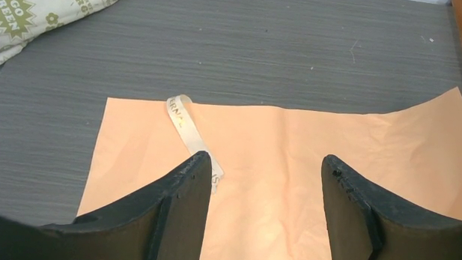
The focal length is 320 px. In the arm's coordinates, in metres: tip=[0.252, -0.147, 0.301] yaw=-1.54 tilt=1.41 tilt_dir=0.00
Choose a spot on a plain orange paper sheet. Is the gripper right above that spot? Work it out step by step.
Plain orange paper sheet: pixel (412, 147)
Going straight down, the gripper lands at: (227, 257)
Error right in the image ≈ 0.262 m
Error up in the image ≈ 0.154 m
Image right, in the arm's axes = (cos(yaw), sin(yaw)) = (cos(-1.54), sin(-1.54)) = (0.031, -1.000)
Image up, in the arm's axes = (-sin(yaw), cos(yaw)) = (1.000, 0.031)
Move = error right × image right + error up × image up = 0.262 × (0.031, -1.000) + 0.154 × (1.000, 0.031) = (0.162, -0.257) m
New position = tip + move = (0.252, -0.147) + (0.162, -0.257) = (0.414, -0.404) m
Distance to move = √(0.162² + (-0.257)²) = 0.304 m
Lined up (within 0.02 m)? 0.304 ≥ 0.02, so no
